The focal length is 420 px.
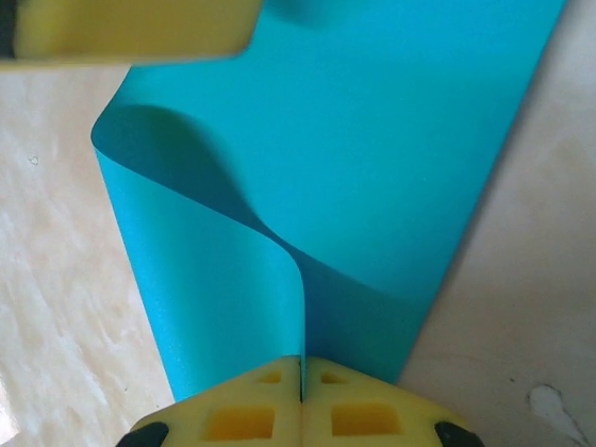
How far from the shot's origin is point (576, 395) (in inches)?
2.58

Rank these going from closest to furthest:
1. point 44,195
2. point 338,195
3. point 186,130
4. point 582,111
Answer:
point 582,111 → point 338,195 → point 186,130 → point 44,195

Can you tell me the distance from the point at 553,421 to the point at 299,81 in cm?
7.7

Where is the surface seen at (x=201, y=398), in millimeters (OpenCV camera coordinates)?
(-17, 30, 72)

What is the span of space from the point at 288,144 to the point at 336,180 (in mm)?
14

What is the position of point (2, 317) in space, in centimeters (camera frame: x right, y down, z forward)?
(-13.7, 4.4, 19.2)

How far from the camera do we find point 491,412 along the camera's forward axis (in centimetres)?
7.3

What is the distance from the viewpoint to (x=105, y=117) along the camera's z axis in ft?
0.41

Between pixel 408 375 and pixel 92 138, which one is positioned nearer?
pixel 408 375

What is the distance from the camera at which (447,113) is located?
0.07 metres

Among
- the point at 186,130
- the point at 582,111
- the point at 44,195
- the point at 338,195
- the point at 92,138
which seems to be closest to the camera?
the point at 582,111

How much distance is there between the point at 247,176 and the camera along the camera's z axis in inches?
3.82

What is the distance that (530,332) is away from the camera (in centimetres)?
6.8

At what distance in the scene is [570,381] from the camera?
0.216 ft

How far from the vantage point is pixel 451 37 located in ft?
0.22

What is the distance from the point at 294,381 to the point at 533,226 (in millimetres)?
49

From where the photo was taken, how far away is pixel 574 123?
0.06 meters

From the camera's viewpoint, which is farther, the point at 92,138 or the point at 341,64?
the point at 92,138

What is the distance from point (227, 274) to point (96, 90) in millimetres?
78

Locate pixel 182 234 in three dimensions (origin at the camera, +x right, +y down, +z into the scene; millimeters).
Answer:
(-31, 3, 111)

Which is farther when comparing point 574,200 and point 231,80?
point 231,80

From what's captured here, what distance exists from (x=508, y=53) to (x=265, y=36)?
1.92 inches
